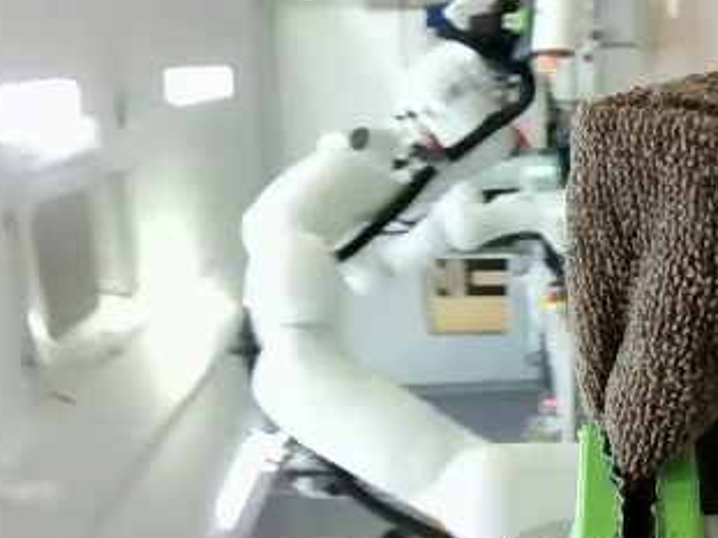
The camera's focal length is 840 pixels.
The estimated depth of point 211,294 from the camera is 4.4 m.
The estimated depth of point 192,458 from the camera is 4.0 m.
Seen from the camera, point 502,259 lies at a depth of 3.1 m.
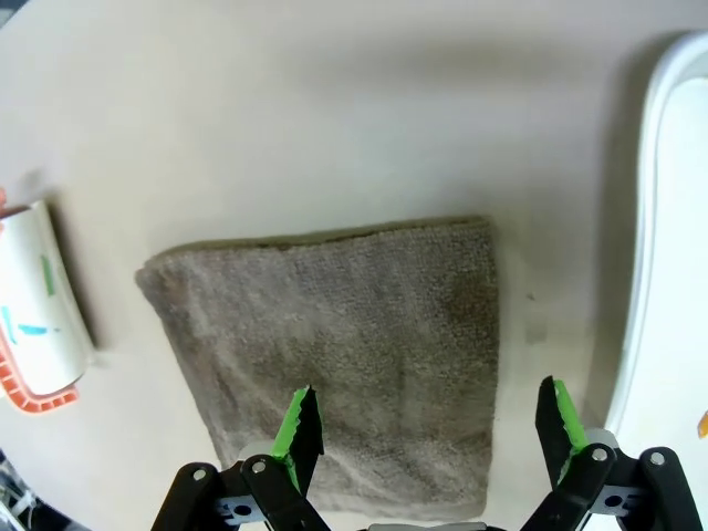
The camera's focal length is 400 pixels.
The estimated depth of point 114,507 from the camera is 0.3 m.
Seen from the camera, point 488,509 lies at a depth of 0.2 m.
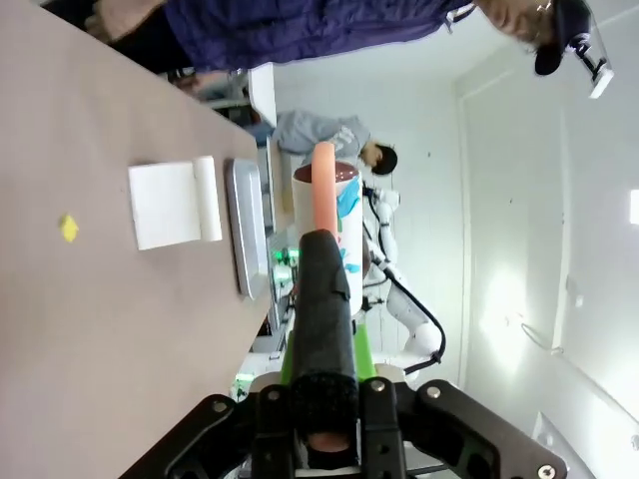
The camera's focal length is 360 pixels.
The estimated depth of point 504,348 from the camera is 3.2 m.
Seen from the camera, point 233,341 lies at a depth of 0.8 m.
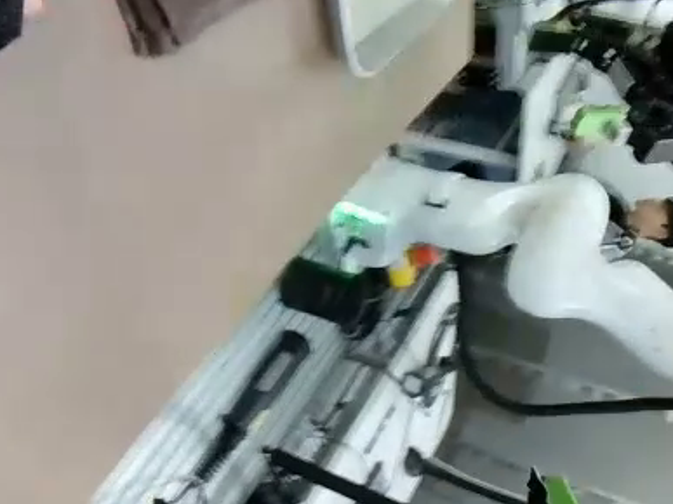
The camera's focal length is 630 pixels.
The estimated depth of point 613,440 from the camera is 3.1 m.
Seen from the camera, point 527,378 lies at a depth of 3.5 m.
